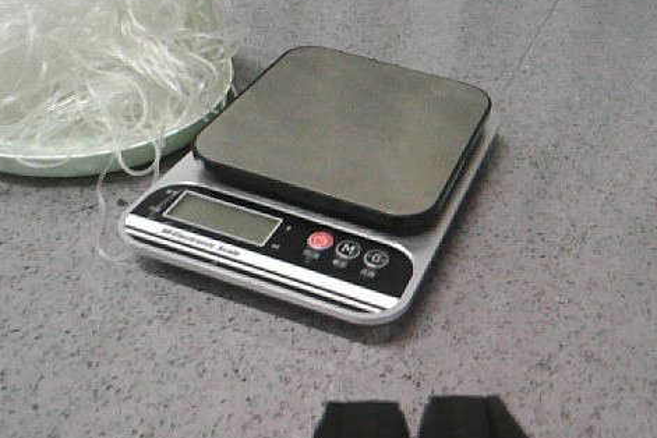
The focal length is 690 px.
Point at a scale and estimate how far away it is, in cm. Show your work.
Location: (315, 195)
Edges: (199, 135), (453, 217)
Apparent span = √((453 − 199)² + (217 − 135)²) = 267 px
Actual span ≈ 14.1 cm
Depth = focal length × actual span / apparent span = 690 × 14.1 / 267 = 36.4 cm
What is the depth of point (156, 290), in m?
0.332
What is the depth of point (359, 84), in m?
0.418
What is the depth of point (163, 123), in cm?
38.7
